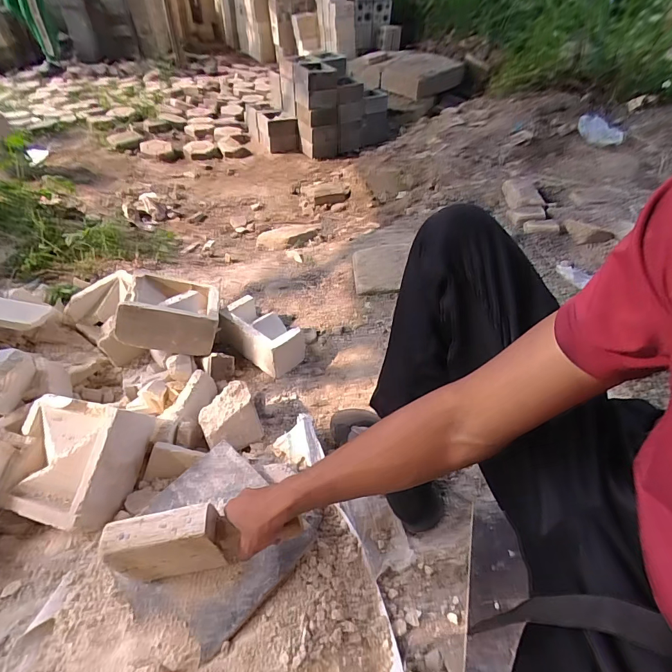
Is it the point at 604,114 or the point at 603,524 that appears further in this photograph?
the point at 604,114

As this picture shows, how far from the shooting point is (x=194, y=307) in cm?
92.1

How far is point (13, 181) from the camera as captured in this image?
1481mm

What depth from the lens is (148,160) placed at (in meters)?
2.363

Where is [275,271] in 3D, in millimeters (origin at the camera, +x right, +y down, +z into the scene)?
(-191, -203, 1232)

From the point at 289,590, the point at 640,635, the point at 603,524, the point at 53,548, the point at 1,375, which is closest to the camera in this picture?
the point at 640,635

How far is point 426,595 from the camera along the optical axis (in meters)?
0.594

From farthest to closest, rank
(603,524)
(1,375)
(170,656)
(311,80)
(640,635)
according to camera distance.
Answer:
1. (311,80)
2. (1,375)
3. (170,656)
4. (603,524)
5. (640,635)

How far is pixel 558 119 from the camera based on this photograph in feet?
6.812

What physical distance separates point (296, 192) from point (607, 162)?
1.550 metres

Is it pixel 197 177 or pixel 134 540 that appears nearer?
pixel 134 540

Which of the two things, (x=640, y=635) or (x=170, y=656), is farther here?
(x=170, y=656)

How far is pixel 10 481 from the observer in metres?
0.686

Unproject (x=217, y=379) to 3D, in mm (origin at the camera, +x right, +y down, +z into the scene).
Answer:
(-275, 102, 895)

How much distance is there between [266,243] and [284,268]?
0.503m

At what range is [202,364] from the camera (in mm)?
899

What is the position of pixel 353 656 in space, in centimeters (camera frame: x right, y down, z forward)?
(2.3, 43.5, 51.5)

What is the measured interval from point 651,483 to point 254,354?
0.776 metres

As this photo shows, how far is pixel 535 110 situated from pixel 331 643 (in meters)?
2.514

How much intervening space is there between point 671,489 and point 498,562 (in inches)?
12.67

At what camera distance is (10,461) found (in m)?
0.689

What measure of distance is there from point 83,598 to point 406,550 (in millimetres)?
490

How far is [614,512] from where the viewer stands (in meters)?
0.325
